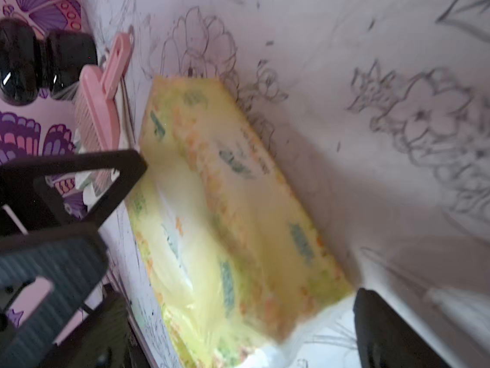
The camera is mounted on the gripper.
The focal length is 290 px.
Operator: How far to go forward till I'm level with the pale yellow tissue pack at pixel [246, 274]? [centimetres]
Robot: 1.1 centimetres from the fingertips.
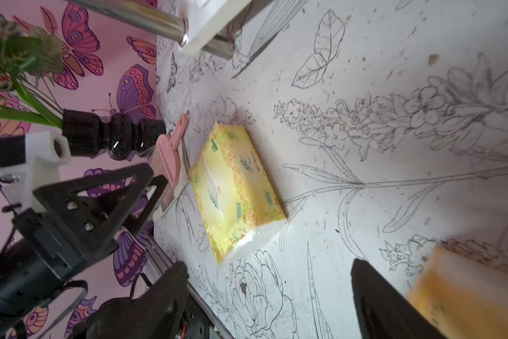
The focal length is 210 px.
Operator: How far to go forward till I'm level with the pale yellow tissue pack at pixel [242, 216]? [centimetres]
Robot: 9.2 centimetres from the fingertips.
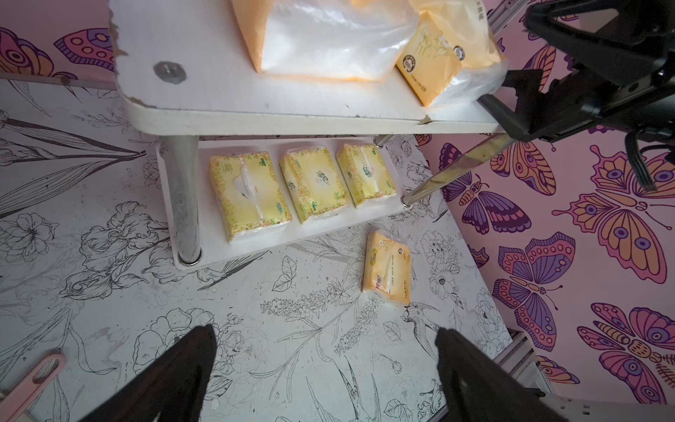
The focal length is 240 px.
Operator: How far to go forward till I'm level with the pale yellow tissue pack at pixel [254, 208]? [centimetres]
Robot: 24.2 centimetres from the fingertips.
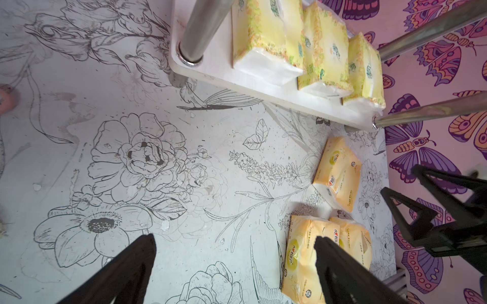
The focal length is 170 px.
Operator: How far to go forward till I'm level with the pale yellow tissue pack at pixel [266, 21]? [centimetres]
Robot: 16.3 centimetres from the fingertips.
